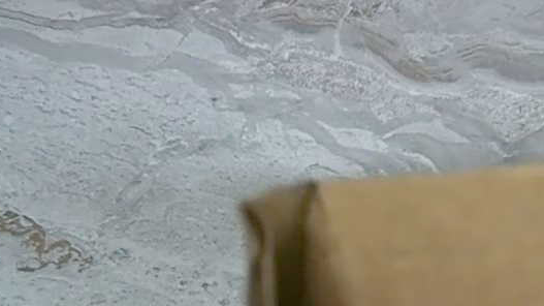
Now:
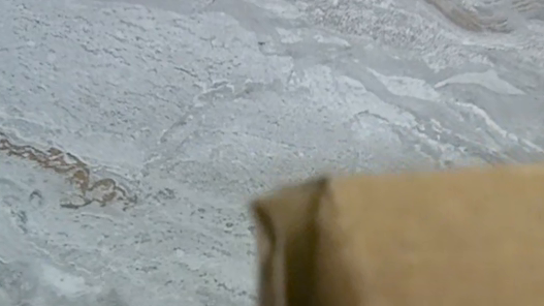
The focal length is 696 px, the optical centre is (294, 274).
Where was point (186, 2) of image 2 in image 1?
[140, 60]
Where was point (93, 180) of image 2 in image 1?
[49, 242]
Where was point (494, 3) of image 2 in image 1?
[440, 53]
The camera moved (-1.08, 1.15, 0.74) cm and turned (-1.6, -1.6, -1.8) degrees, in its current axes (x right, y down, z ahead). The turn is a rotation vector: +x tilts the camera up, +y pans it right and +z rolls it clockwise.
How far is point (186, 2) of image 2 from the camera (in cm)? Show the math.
In image 1: (140, 60)
Lens distortion: small, but non-square pixels can throw off triangulation
Estimated depth ~ 32.2 cm
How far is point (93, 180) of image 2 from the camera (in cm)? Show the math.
In image 1: (49, 242)
Lens distortion: small, but non-square pixels can throw off triangulation
Estimated depth ~ 26.5 cm
